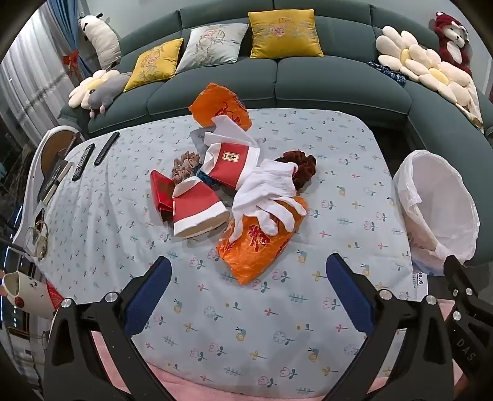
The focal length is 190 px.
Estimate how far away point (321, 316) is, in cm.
19.6
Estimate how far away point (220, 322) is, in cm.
21.0
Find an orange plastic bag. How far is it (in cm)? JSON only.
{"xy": [216, 99], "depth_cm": 30.9}
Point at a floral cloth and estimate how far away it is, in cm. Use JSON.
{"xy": [281, 334], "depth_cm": 19.2}
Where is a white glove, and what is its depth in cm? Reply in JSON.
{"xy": [269, 183], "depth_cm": 26.9}
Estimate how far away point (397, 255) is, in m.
0.21
